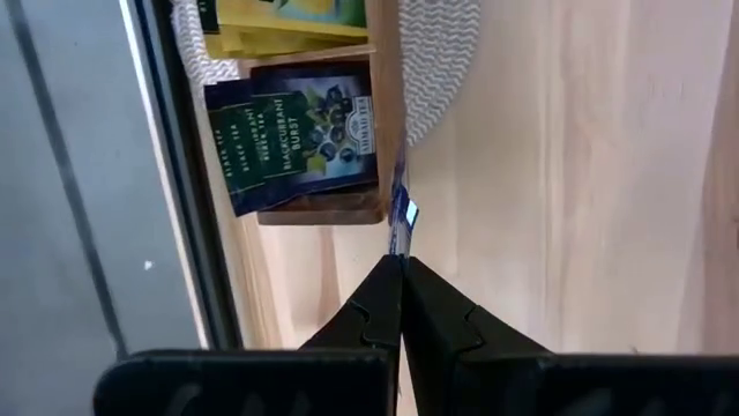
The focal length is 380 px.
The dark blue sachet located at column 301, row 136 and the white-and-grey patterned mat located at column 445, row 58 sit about 4 in from each other.
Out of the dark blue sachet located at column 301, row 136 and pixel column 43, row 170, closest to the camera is the dark blue sachet located at column 301, row 136.
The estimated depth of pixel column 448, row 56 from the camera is 8 in.
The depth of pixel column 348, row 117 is 8 in.
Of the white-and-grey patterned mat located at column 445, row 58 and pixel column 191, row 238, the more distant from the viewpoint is pixel column 191, row 238.
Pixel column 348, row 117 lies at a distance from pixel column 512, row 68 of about 4 in.
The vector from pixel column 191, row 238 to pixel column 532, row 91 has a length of 10 in.
